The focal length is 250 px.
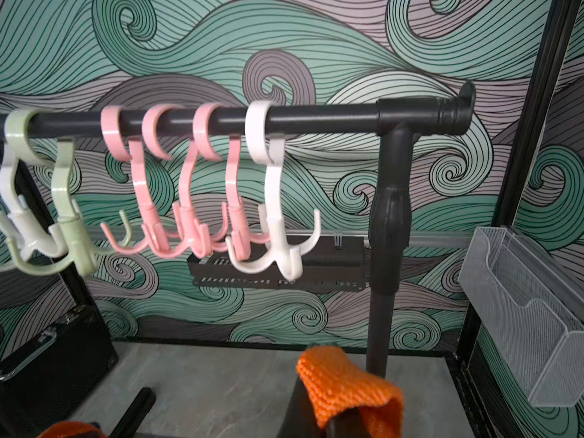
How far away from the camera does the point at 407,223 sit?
0.640 feet

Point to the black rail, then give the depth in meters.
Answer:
[321, 119], 0.175 meters

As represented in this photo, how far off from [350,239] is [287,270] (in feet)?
1.436

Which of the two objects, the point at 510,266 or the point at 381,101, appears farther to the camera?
the point at 510,266

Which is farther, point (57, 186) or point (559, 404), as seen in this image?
point (559, 404)

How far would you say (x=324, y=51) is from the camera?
19.92 inches

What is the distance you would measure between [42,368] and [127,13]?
2.548 ft

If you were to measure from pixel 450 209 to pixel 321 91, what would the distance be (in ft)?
1.341

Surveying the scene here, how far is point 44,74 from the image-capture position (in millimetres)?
628

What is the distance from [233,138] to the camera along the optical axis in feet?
0.702

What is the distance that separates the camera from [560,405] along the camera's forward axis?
35.1 cm

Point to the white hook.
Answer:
(275,226)

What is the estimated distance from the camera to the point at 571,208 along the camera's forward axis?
387 millimetres

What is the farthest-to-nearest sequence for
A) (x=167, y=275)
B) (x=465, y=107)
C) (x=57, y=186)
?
(x=167, y=275), (x=57, y=186), (x=465, y=107)

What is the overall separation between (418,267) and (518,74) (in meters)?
0.463

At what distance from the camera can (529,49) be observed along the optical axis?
0.437 meters

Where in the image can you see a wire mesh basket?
[533, 323]

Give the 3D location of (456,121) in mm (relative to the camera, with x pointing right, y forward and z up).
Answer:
(109, 153, 60)

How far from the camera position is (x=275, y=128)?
18.4cm

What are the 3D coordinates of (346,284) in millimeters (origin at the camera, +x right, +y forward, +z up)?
(121, 536, -134)
